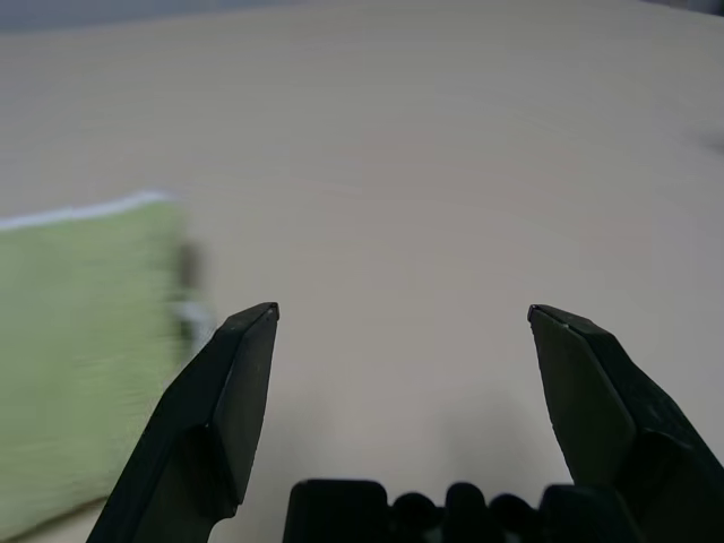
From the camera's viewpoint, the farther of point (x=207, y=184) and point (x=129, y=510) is point (x=207, y=184).
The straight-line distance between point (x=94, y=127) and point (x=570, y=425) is 51.1 cm.
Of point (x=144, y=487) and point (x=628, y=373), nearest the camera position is point (x=144, y=487).
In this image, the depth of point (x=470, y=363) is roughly 20.9 cm.
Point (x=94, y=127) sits 45.1 cm from the camera.
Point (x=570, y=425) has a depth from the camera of 9.6 cm.
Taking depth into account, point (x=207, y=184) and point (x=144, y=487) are 31.5 cm apart.
